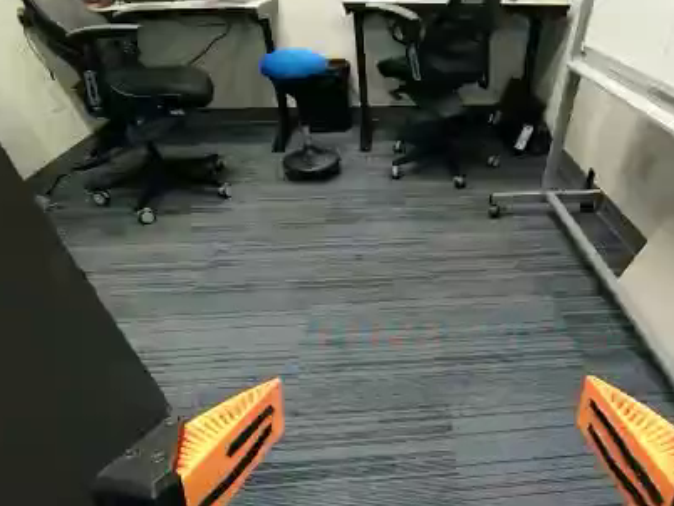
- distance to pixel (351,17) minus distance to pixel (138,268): 99 cm.
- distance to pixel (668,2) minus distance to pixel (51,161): -174 cm.
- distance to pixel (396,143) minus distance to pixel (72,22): 81 cm.
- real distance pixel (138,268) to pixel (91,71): 76 cm.
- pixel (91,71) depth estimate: 181 cm.
